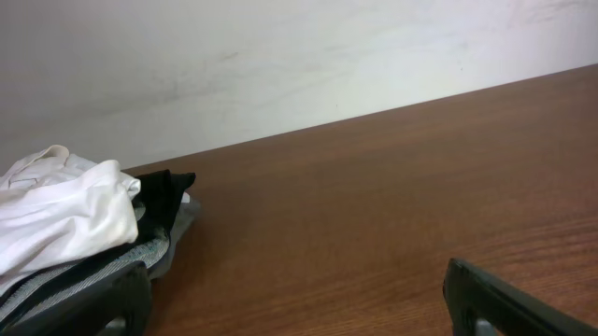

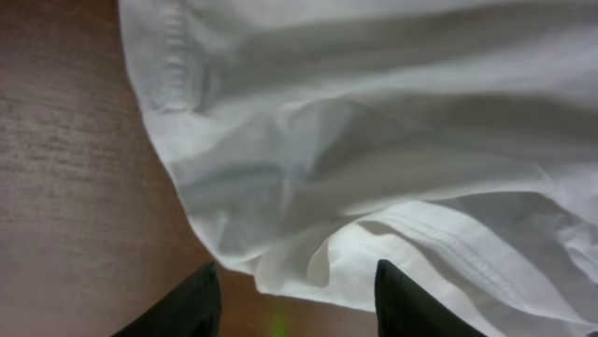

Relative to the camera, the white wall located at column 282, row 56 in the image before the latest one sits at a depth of 22 in.
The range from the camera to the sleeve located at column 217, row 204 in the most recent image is 5 in.
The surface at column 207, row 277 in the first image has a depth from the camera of 13 in.
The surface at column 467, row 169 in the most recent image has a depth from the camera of 5 in.
